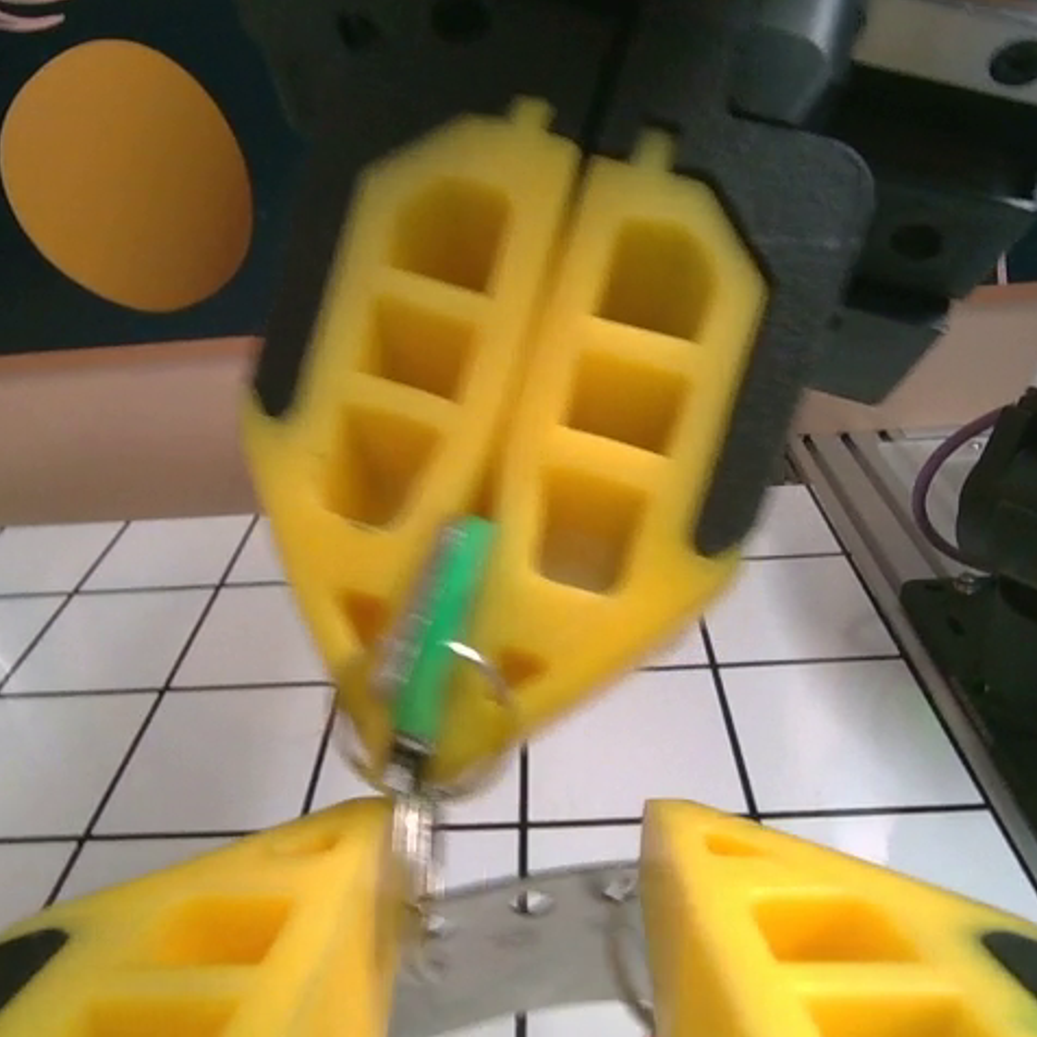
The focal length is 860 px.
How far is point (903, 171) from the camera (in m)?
0.10
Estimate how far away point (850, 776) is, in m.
0.39
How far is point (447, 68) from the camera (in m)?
0.09
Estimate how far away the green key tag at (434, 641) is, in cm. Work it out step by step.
Real size ≈ 2.2 cm
Edge pixels: (403, 748), (470, 518)
Apparent size = sqrt((470 - 403)^2 + (748 - 518)^2) = 240 px
Distance = focal length * real size / apparent size = 860 * 2.2 / 240 = 7.9 cm
